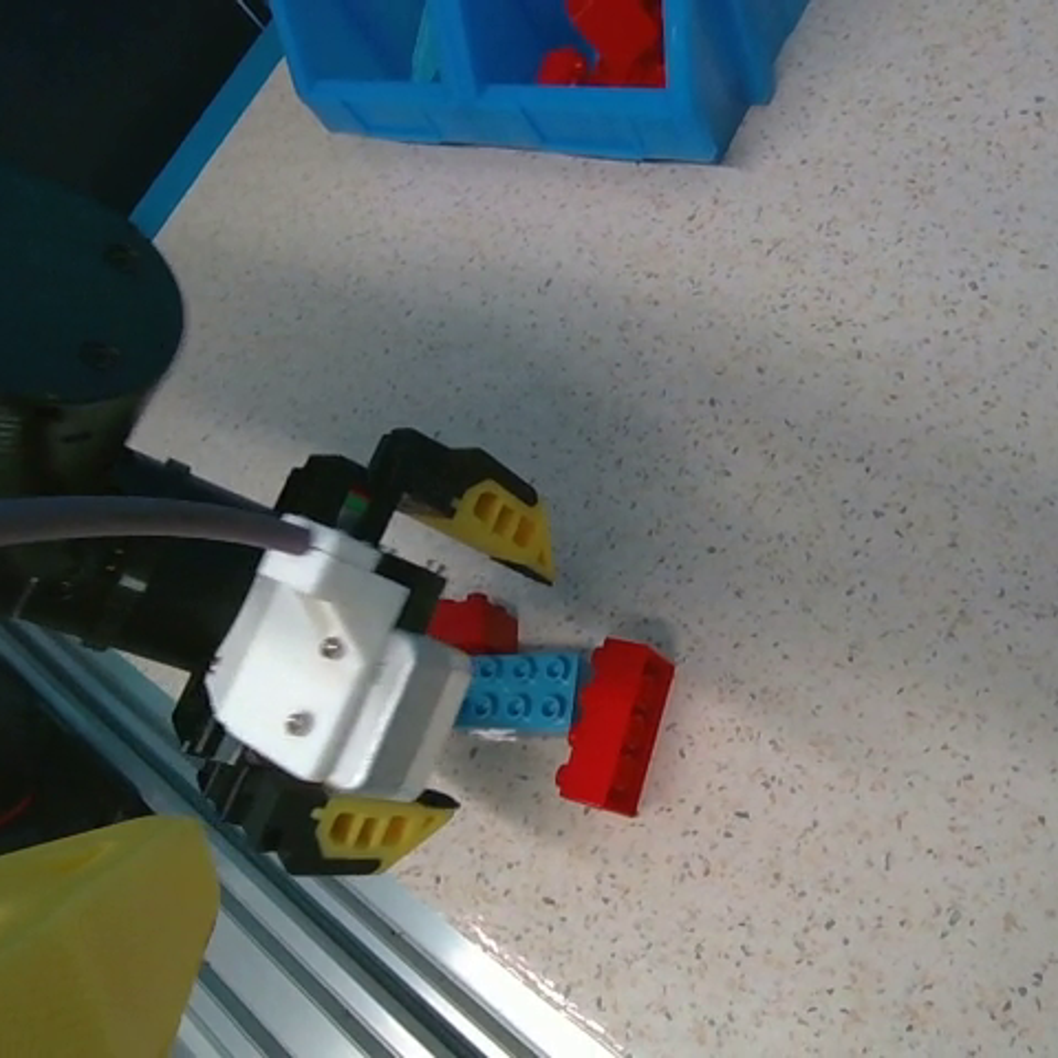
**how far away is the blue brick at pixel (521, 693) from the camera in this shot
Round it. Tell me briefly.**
Estimated at 14 inches.

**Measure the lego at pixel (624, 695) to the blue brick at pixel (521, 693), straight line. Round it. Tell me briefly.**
Estimated: 2 inches.

